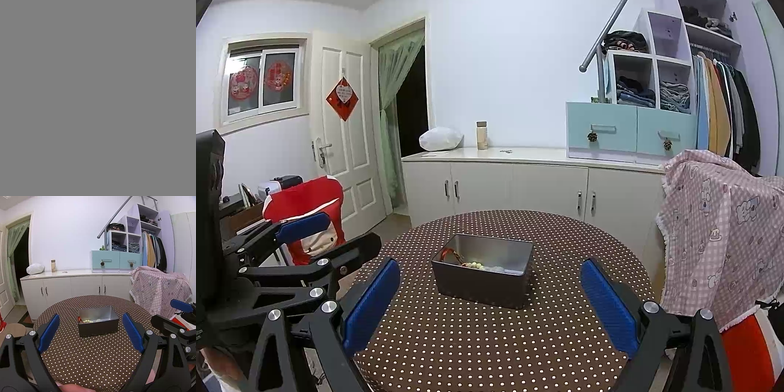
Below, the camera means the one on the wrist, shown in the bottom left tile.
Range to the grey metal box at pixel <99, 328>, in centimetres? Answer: Close to 30.2 cm.
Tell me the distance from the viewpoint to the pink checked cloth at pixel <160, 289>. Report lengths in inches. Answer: It's roughly 29.3 in from the lens.
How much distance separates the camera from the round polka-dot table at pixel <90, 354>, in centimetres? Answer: The round polka-dot table at pixel <90, 354> sits about 23.6 cm away.
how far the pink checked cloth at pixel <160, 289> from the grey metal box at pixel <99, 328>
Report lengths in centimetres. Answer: Approximately 75.0 cm.
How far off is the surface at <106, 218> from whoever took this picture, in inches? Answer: I'd say 46.7 in.
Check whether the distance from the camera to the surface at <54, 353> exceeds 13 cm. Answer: Yes.
